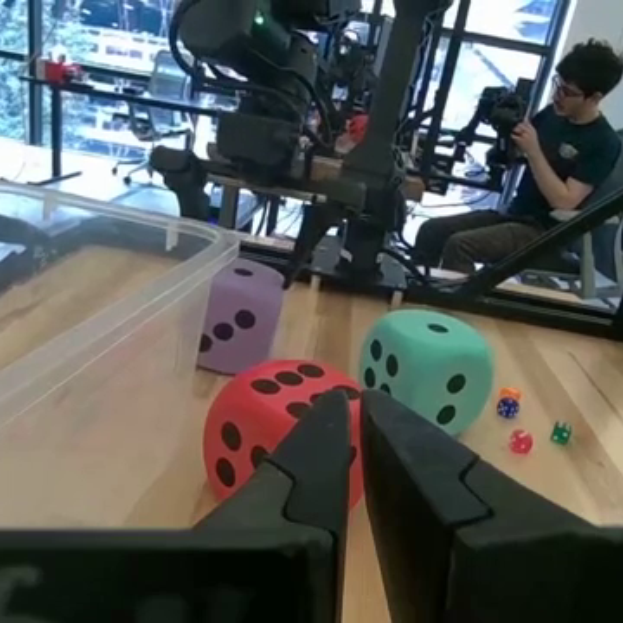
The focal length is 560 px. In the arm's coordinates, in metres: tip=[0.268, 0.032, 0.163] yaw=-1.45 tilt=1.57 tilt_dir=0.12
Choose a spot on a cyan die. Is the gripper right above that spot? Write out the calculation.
Cyan die: pixel (426, 364)
Spot straight below the gripper: below the picture
Gap right in the picture ≈ 0.093 m
Gap up in the picture ≈ 0.280 m
Picture right, in the arm's axes = (cos(yaw), sin(yaw)) = (cos(-1.45), sin(-1.45)) = (0.121, -0.993)
Picture up, in the arm's axes = (-sin(yaw), cos(yaw)) = (0.993, 0.121)
Move = gap right × picture right + gap up × picture up = 0.093 × (0.121, -0.993) + 0.280 × (0.993, 0.121) = (0.289, -0.058) m
New position = tip + move = (0.268, 0.032) + (0.289, -0.058) = (0.557, -0.026) m
Distance to move = √(0.289² + (-0.058)²) = 0.295 m
Lined up (within 0.02 m)? 0.295 ≥ 0.02, so no
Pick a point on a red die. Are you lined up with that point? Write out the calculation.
Red die: pixel (267, 397)
Spot straight below the gripper: below the picture
Gap right in the picture ≈ -0.019 m
Gap up in the picture ≈ 0.180 m
Picture right, in the arm's axes = (cos(yaw), sin(yaw)) = (cos(-1.45), sin(-1.45)) = (0.121, -0.993)
Picture up, in the arm's axes = (-sin(yaw), cos(yaw)) = (0.993, 0.121)
Move = gap right × picture right + gap up × picture up = -0.019 × (0.121, -0.993) + 0.180 × (0.993, 0.121) = (0.176, 0.041) m
New position = tip + move = (0.268, 0.032) + (0.176, 0.041) = (0.444, 0.073) m
Distance to move = √(0.176² + 0.041²) = 0.181 m
Lined up (within 0.02 m)? 0.181 ≥ 0.02, so no
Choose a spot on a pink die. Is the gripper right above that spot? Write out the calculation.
Pink die: pixel (521, 442)
Spot straight below the gripper: below the picture
Gap right in the picture ≈ 0.189 m
Gap up in the picture ≈ 0.292 m
Picture right, in the arm's axes = (cos(yaw), sin(yaw)) = (cos(-1.45), sin(-1.45)) = (0.121, -0.993)
Picture up, in the arm's axes = (-sin(yaw), cos(yaw)) = (0.993, 0.121)
Move = gap right × picture right + gap up × picture up = 0.189 × (0.121, -0.993) + 0.292 × (0.993, 0.121) = (0.313, -0.152) m
New position = tip + move = (0.268, 0.032) + (0.313, -0.152) = (0.581, -0.120) m
Distance to move = √(0.313² + (-0.152)²) = 0.348 m
Lined up (within 0.02 m)? 0.348 ≥ 0.02, so no
